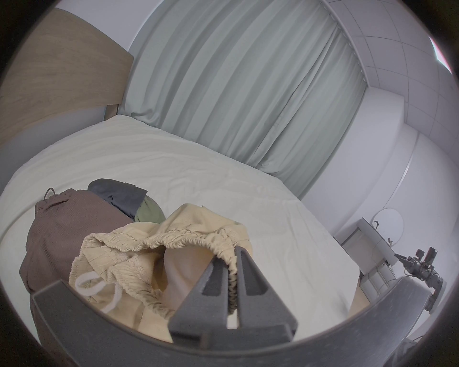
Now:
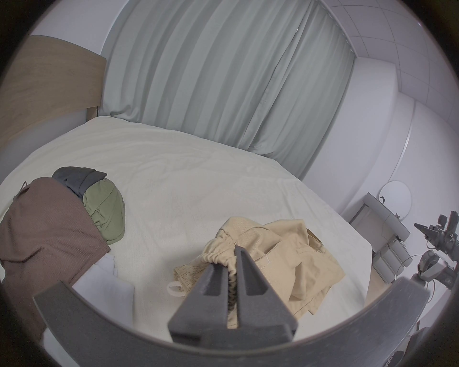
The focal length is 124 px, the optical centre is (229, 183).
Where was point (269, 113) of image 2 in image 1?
[280, 135]
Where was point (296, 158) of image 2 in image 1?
[299, 178]
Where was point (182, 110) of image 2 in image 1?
[201, 123]
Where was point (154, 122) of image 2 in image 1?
[173, 130]
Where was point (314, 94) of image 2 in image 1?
[323, 120]
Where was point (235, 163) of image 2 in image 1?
[247, 183]
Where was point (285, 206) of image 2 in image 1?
[289, 228]
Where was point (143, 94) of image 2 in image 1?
[166, 100]
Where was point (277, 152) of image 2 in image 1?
[282, 172]
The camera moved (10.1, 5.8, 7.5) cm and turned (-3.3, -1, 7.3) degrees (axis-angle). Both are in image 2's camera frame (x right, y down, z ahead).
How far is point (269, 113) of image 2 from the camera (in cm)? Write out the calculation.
In image 1: (280, 135)
Lens distortion: too large to triangulate
Depth ≈ 123.1 cm
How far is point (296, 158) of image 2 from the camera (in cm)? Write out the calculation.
In image 1: (299, 178)
Lens distortion: too large to triangulate
Depth ≈ 169.8 cm
